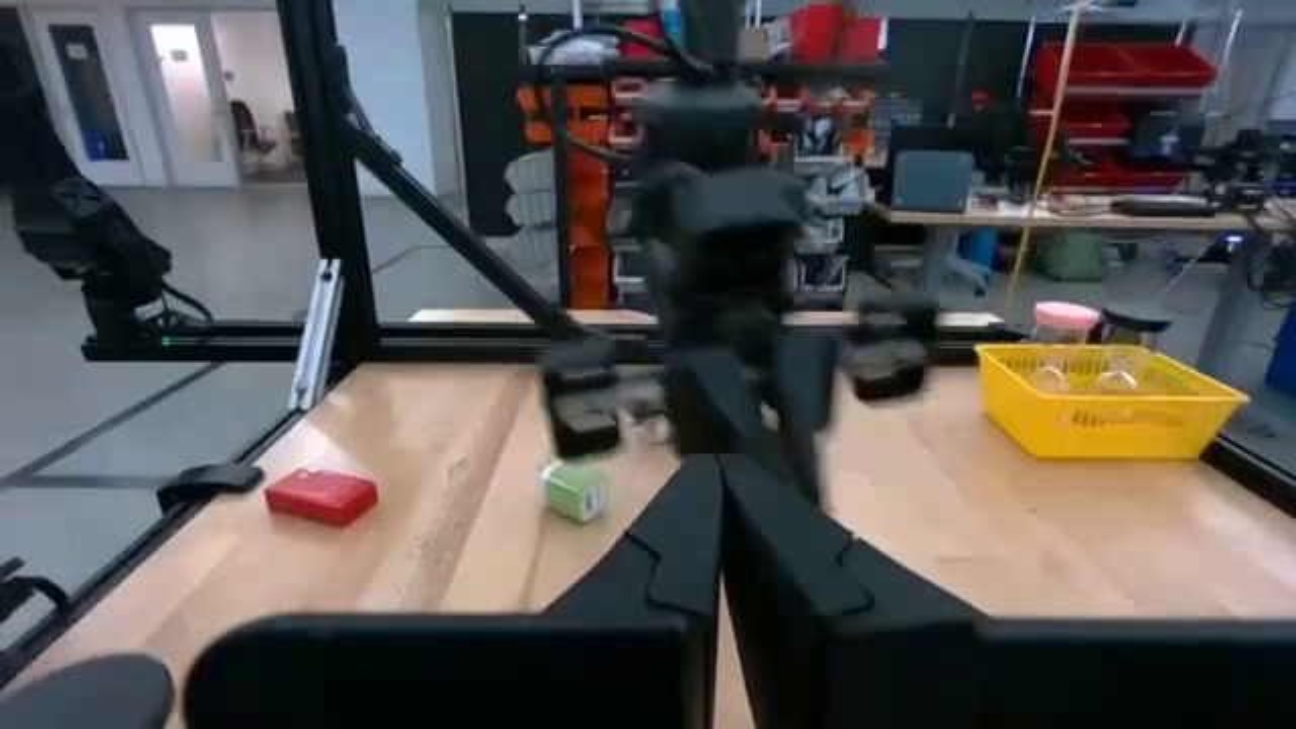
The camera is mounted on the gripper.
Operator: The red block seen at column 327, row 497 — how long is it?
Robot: 0.069 meters
